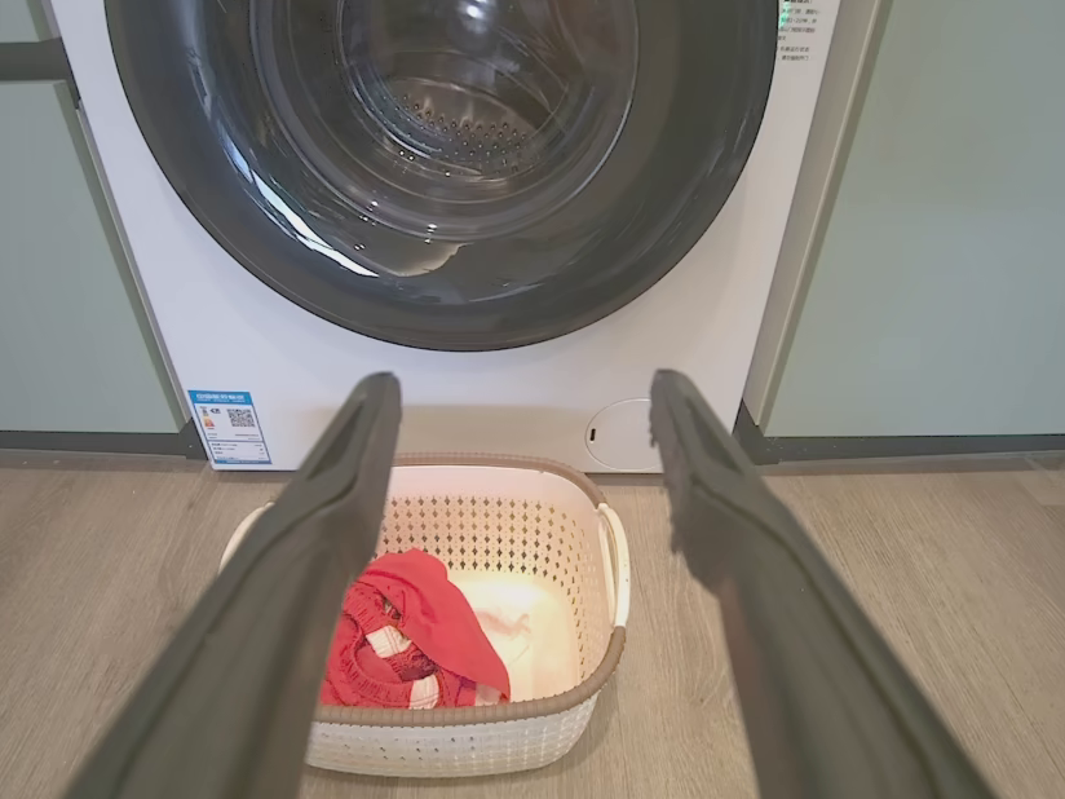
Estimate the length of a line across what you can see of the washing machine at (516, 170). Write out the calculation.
True size ≈ 58.8 cm
Opposite edges: (101, 170), (796, 170)
Size in pixels = 796 - 101 = 695 px
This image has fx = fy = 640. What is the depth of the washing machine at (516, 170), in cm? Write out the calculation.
Depth = focal length · true size / size in pixels = 640 · 58.8 / 695 = 54.1 cm
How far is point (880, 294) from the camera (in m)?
0.615
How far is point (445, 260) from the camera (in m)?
0.564
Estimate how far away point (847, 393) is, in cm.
68.5
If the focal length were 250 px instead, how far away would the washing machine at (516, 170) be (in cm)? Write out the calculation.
Depth = focal length · true size / size in pixels = 250 · 58.8 / 695 = 21.2 cm
